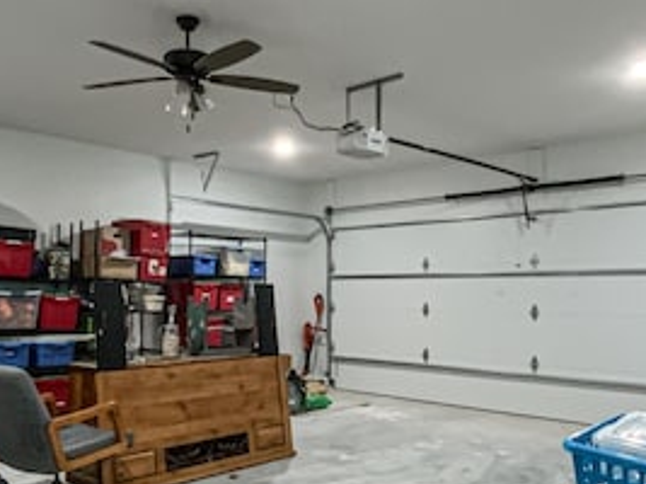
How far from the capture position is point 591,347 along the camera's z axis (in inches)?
259

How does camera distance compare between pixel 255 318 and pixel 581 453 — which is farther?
pixel 255 318

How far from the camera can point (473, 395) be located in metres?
7.37

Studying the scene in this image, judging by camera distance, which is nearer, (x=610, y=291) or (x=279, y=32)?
(x=279, y=32)

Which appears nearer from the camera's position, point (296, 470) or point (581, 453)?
point (581, 453)

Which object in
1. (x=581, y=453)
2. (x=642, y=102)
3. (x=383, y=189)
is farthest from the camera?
(x=383, y=189)

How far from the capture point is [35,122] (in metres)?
5.82

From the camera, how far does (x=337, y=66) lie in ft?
14.9

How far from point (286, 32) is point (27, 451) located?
8.93 feet

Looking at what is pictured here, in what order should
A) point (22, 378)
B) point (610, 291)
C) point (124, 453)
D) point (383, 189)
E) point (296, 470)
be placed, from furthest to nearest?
point (383, 189) > point (610, 291) > point (296, 470) > point (124, 453) > point (22, 378)

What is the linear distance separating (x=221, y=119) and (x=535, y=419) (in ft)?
14.4

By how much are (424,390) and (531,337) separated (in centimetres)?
148

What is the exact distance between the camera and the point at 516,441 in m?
5.54

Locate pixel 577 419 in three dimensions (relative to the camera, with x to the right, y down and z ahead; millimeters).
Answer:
(2548, 1830, 6580)

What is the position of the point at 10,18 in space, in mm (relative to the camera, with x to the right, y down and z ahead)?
(-1759, -1234, 3663)

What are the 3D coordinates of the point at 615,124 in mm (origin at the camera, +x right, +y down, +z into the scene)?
(2664, -1038, 6246)

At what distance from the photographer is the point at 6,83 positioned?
15.6ft

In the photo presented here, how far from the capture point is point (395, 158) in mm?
7749

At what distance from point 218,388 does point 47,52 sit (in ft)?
8.08

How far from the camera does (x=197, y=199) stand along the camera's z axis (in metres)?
7.60

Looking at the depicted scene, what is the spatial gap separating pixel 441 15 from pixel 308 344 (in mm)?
5694

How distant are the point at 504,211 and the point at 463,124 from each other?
1.59m

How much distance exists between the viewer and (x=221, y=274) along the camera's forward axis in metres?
6.94
